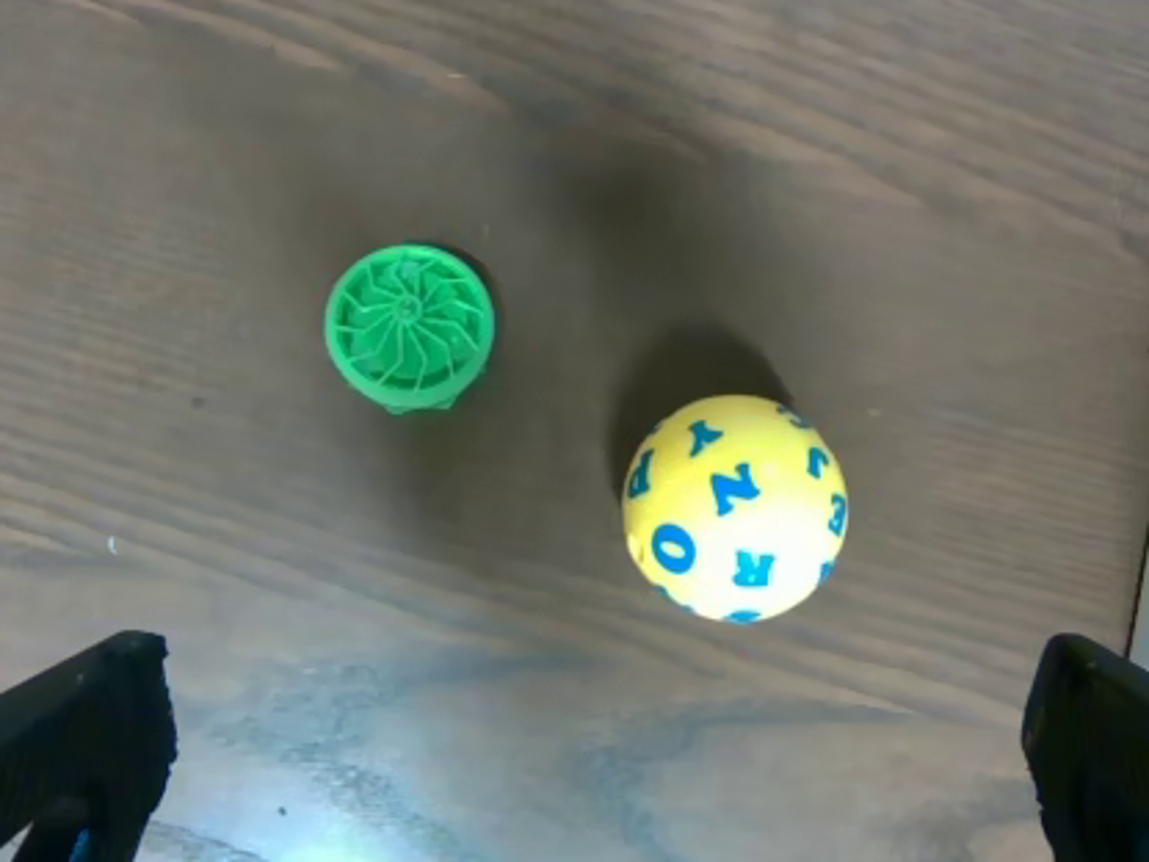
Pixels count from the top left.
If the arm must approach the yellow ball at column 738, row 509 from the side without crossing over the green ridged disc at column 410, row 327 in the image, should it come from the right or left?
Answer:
right
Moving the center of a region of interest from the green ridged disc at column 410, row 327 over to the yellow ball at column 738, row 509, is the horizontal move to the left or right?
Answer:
right
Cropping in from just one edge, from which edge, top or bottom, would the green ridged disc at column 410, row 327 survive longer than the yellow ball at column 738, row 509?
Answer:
bottom
